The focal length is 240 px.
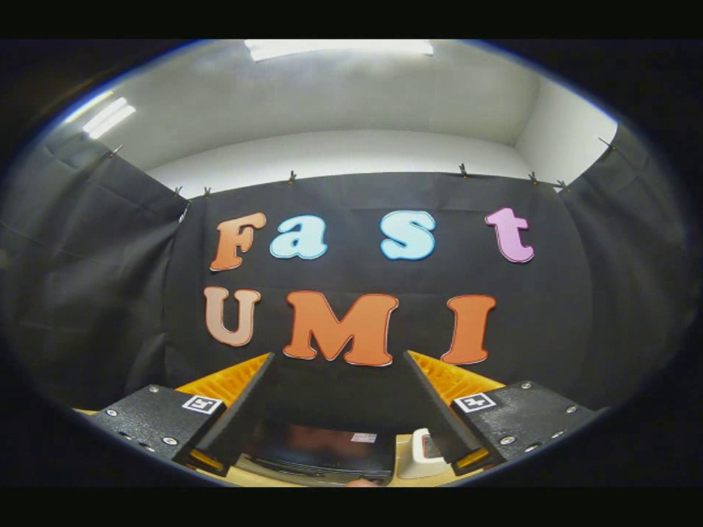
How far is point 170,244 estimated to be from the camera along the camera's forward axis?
1.097 metres

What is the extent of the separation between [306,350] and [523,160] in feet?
10.104

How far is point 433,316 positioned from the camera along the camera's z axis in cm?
73.9

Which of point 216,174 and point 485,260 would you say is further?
point 216,174

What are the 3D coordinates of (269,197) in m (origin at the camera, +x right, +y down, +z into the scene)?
(-0.390, -0.367, 1.061)

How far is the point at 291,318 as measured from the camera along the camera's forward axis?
0.825m

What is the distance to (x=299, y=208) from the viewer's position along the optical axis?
3.257 ft

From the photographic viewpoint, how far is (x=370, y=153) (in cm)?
203.0

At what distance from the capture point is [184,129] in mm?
1751

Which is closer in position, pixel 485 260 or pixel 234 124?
pixel 485 260

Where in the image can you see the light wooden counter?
(277, 479)

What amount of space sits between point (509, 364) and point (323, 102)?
2570 millimetres

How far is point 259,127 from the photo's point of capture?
2.008m

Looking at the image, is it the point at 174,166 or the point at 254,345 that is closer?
the point at 254,345

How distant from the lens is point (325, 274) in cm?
85.8

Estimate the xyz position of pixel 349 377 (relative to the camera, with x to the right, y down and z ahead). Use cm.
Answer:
(-0.3, 43.6, 72.1)

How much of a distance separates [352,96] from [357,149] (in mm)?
639

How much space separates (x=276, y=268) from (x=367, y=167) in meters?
1.515

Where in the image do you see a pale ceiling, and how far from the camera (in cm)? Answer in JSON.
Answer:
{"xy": [335, 95], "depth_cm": 169.3}
